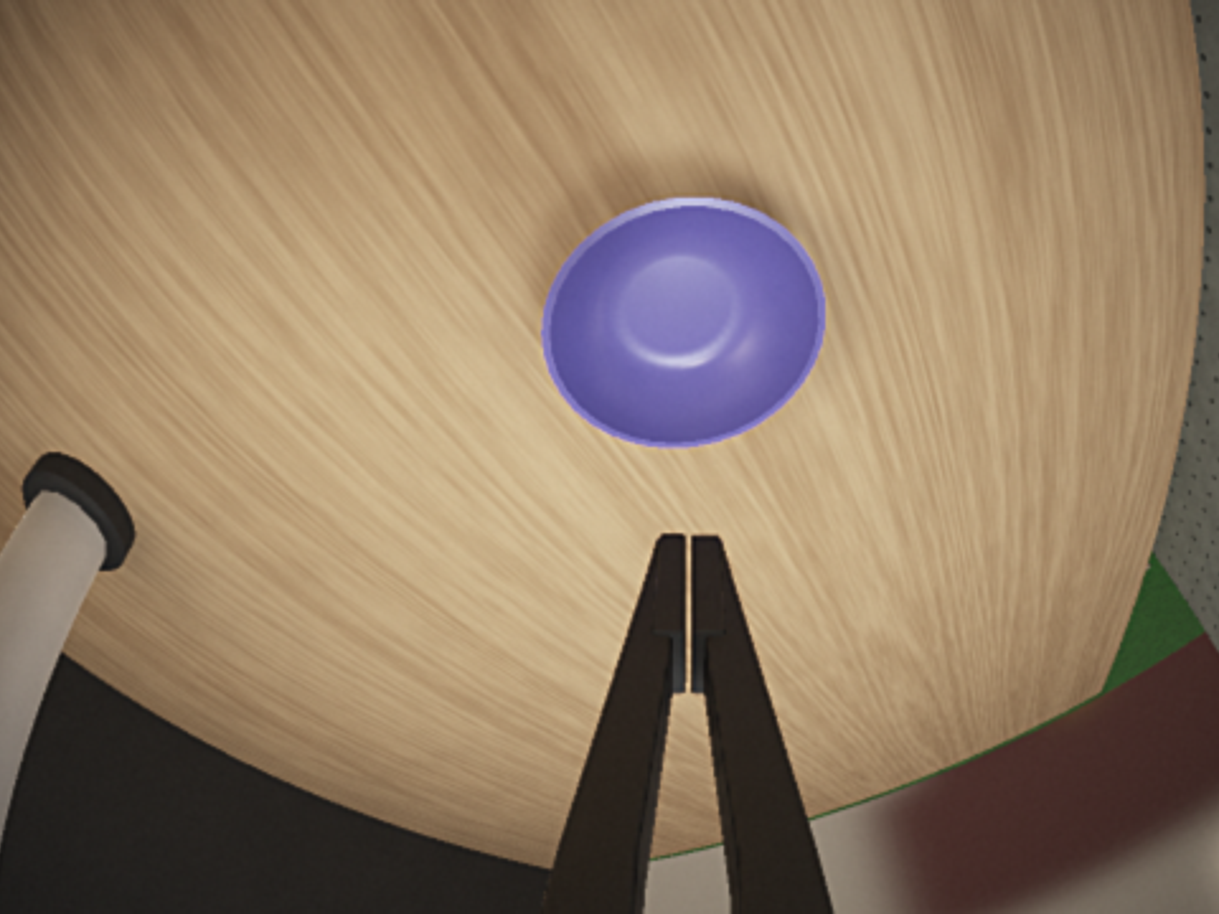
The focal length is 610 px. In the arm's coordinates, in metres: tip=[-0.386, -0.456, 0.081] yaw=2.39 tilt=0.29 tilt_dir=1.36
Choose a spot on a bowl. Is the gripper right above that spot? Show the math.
Bowl: pixel (684, 323)
Spot straight below the gripper: (642, 310)
Error right in the image ≈ 0.017 m
Error up in the image ≈ -0.007 m
Image right, in the arm's axes = (cos(yaw), sin(yaw)) = (cos(2.39), sin(2.39)) = (-0.731, 0.683)
Image up, in the arm's axes = (-sin(yaw), cos(yaw)) = (-0.683, -0.731)
Move = error right × image right + error up × image up = 0.017 × (-0.731, 0.683) + (-0.007) × (-0.683, -0.731) = (-0.008, 0.017) m
New position = tip + move = (-0.386, -0.456) + (-0.008, 0.017) = (-0.394, -0.439) m
Distance to move = √((-0.008)² + 0.017²) = 0.019 m
Lined up (within 0.02 m)? 0.019 < 0.02, so yes
